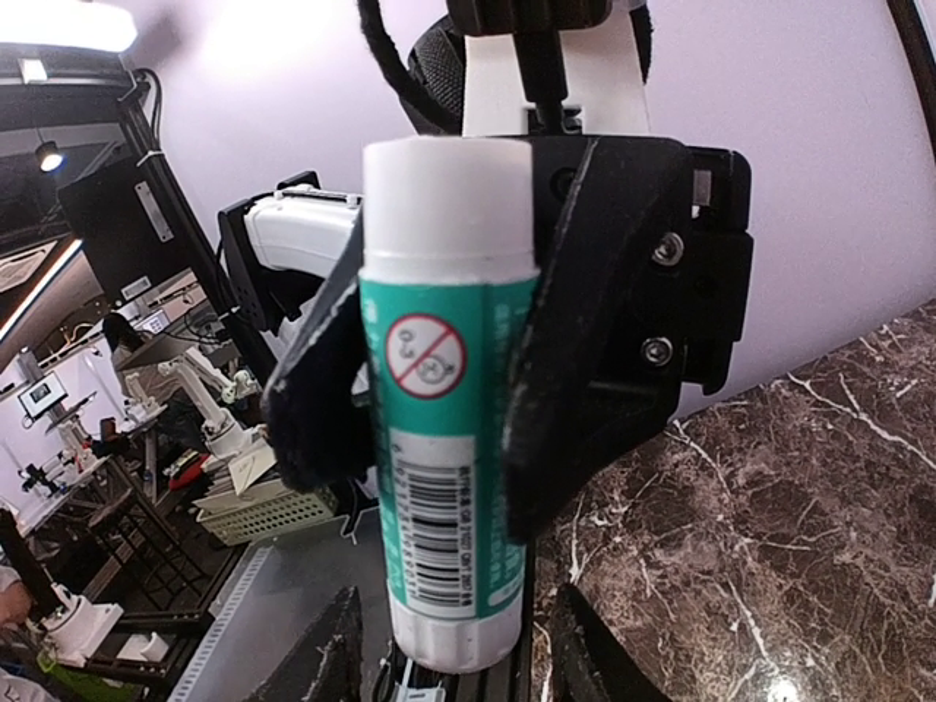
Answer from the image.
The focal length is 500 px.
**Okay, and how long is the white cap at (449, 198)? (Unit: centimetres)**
2.0 centimetres.

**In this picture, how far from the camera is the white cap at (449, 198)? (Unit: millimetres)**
52 millimetres.

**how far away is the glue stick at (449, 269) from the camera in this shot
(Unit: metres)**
0.054 metres.

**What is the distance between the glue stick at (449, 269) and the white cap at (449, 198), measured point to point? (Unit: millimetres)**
8 millimetres.

